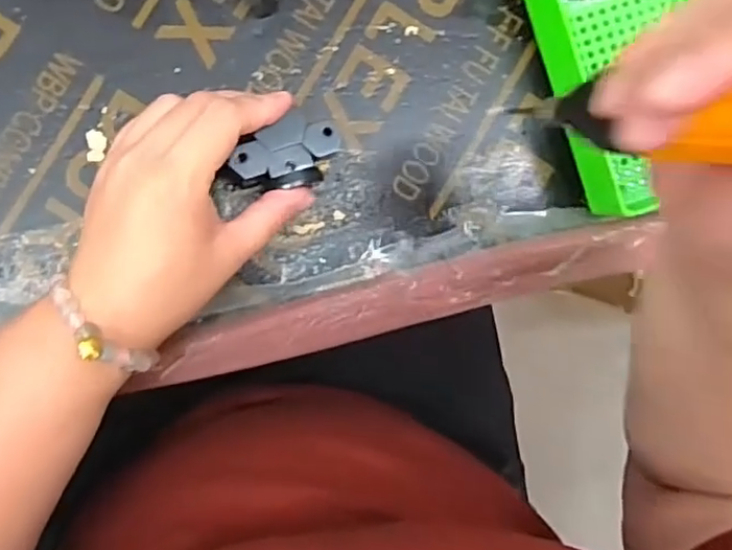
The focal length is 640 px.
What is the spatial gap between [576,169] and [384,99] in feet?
0.379

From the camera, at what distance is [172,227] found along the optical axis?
0.271 m

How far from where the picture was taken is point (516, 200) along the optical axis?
14.98 inches

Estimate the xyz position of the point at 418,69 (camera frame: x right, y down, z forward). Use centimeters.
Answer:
(2.8, -11.9, 36.5)

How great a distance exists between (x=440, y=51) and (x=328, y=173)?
0.096 m

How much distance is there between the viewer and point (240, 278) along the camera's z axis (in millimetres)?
348

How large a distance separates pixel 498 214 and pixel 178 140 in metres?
0.192

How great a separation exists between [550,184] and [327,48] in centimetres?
15.0

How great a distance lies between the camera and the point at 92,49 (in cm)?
33.0

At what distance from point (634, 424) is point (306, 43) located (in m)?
0.281

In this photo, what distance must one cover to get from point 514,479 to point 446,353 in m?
0.121

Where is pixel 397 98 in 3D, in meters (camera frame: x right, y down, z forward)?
(0.016, -0.102, 0.364)

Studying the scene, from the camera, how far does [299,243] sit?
35.7 centimetres

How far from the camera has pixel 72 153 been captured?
0.330 metres

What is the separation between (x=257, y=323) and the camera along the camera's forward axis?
34.3 cm

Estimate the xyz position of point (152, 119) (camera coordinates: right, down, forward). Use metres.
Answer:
(-0.104, -0.076, 0.293)

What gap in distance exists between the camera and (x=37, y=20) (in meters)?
0.322

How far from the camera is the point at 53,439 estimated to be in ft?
0.943
